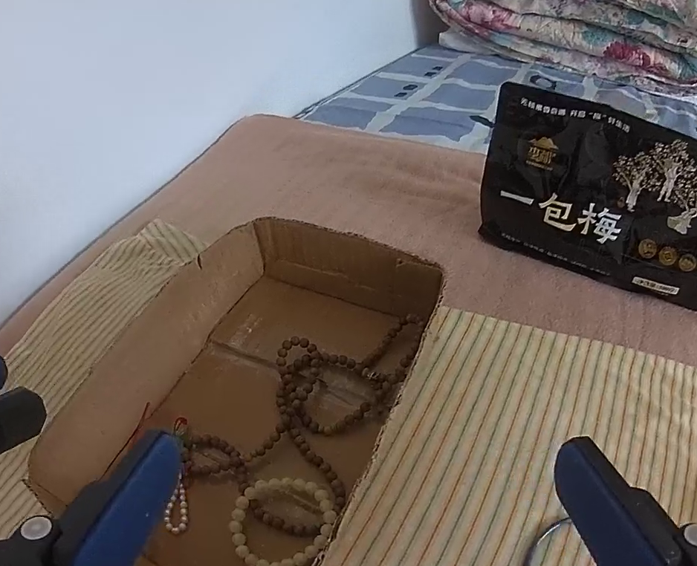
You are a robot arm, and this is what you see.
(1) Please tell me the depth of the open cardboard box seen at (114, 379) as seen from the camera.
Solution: roughly 27 cm
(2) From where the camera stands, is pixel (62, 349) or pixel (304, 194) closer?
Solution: pixel (62, 349)
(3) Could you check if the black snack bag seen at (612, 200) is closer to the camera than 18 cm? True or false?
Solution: false
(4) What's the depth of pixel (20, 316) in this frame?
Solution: roughly 39 cm
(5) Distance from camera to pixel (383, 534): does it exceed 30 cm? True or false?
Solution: false
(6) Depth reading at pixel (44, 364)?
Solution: roughly 34 cm
